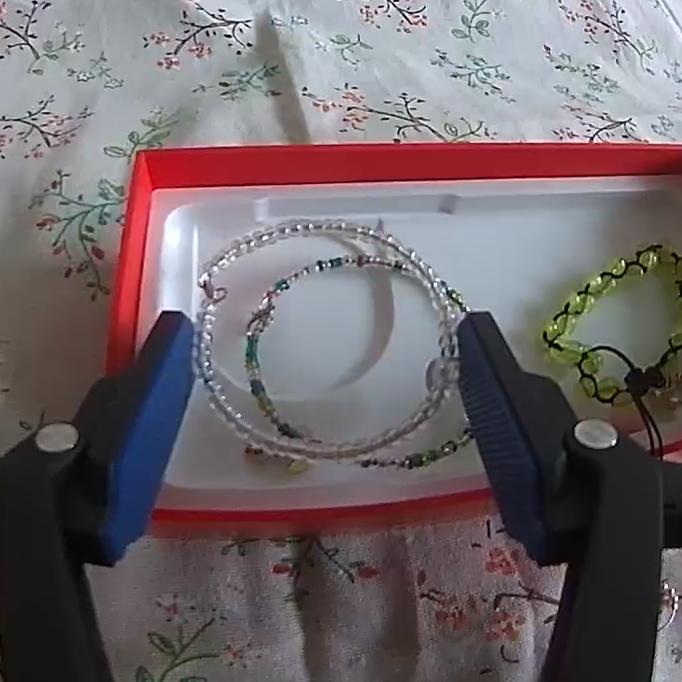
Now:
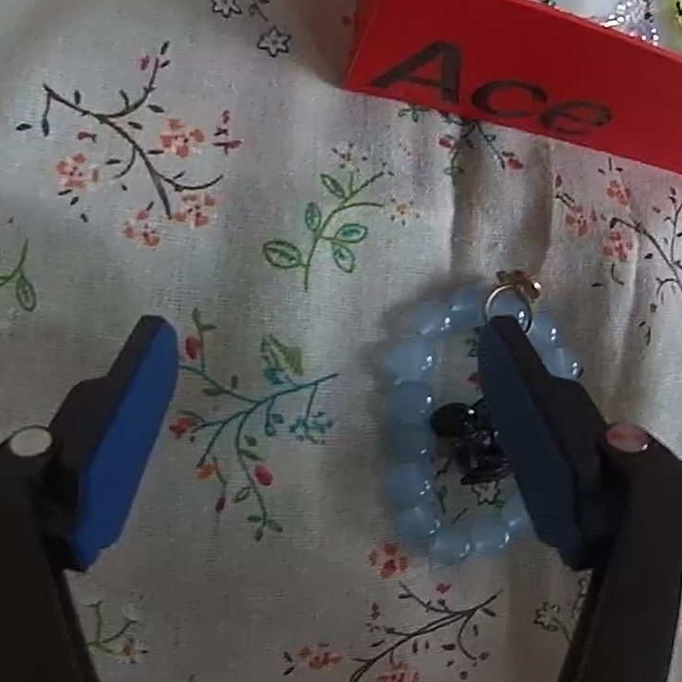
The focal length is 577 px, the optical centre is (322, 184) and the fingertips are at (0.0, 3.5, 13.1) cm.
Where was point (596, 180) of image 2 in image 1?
[470, 559]
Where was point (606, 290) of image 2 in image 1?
[498, 673]
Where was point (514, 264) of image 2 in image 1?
[381, 675]
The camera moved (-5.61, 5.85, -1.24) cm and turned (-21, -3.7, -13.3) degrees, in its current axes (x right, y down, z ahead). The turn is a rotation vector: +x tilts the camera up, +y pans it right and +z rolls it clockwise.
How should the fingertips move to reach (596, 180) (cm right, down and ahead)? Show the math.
Same point in image 1: (470, 559)
Lens distortion: too large to triangulate
Depth ≈ 16.9 cm
Right of the camera ≈ 8.7 cm
Down from the camera ≈ -0.1 cm
Offset = (right, down, depth) - fingertips = (8.7, -0.1, 16.9) - (0.0, 3.5, 13.1) = (8.7, -3.6, 3.8) cm
Between the fingers? no
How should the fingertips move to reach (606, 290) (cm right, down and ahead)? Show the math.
Same point in image 1: (498, 673)
Lens distortion: too large to triangulate
Depth ≈ 15.5 cm
Right of the camera ≈ 8.5 cm
Down from the camera ≈ 3.2 cm
Offset = (right, down, depth) - fingertips = (8.5, 3.2, 15.5) - (0.0, 3.5, 13.1) = (8.5, -0.3, 2.4) cm
Between the fingers? no
